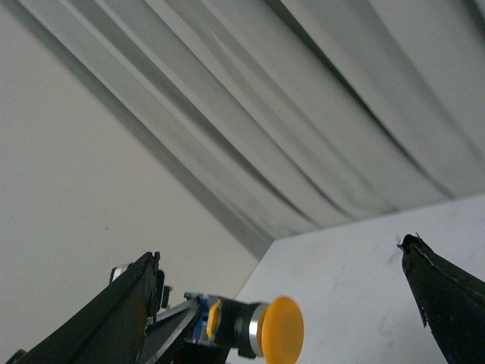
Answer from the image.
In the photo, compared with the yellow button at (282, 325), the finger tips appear higher.
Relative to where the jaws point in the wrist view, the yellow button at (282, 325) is 8 centimeters down.
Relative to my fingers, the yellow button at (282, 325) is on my right.
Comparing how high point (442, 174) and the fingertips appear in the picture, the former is higher.
